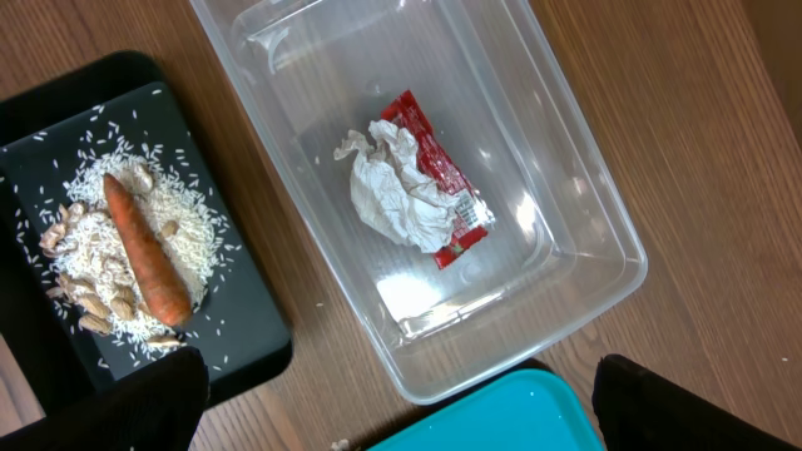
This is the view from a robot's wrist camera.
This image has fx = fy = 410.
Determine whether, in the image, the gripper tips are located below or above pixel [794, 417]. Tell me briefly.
In the image, the gripper tips are above pixel [794, 417].

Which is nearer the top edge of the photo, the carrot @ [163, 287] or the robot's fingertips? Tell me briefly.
The carrot @ [163, 287] is nearer the top of the photo than the robot's fingertips.

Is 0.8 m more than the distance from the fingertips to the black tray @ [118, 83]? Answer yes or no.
yes

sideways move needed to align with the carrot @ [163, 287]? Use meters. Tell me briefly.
Best guess: 0.186 m to the left.

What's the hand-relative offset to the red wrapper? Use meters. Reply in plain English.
0.000 m to the right, 0.014 m up and 0.239 m forward, relative to the hand.

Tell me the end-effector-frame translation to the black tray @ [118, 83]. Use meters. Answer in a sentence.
The hand-frame displacement from the fingertips to the black tray @ [118, 83] is 0.226 m to the left, 0.034 m up and 0.267 m forward.

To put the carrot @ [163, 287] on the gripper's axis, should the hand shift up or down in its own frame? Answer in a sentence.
For pointing at the carrot @ [163, 287], the required vertical shift in the gripper frame is down.

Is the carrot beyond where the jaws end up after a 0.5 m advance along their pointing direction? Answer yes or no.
no

